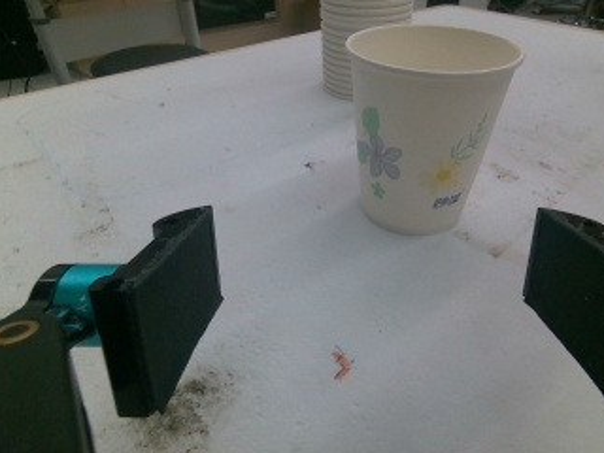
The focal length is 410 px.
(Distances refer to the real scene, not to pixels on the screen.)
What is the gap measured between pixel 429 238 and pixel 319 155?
0.10 meters

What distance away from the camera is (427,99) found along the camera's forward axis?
146 millimetres

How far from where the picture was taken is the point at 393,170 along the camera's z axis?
17.4 cm

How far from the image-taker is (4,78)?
195.7cm

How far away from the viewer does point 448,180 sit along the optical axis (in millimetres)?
173

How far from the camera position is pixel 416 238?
0.19 m

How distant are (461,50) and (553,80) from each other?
0.24 meters

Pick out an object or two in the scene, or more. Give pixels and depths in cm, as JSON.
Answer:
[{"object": "single cup", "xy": [431, 129], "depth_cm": 15.5}]

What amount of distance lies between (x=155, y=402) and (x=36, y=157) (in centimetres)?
25.4

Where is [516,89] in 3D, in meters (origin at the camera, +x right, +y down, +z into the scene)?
(0.187, -0.120, 0.342)

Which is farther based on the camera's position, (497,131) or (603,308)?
(497,131)

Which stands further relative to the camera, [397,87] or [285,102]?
[285,102]

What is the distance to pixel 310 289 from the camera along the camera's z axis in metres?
0.17

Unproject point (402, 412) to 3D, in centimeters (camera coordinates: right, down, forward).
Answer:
(3.2, 5.9, 12.7)

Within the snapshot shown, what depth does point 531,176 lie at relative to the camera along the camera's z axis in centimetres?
23.3

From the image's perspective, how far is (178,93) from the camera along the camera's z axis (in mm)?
356

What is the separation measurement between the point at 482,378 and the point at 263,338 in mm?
78

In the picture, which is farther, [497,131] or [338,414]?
[497,131]
